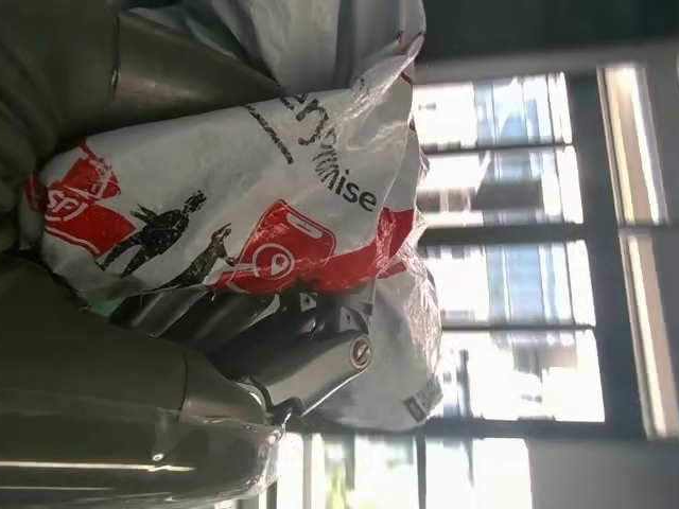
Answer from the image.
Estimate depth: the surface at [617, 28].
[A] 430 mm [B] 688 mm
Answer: A
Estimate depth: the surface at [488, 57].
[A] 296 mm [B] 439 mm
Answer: B
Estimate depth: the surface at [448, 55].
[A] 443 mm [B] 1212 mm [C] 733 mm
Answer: A
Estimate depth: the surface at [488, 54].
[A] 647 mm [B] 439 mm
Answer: B
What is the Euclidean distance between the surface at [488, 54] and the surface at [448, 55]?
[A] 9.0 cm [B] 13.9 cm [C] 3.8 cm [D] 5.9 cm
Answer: C
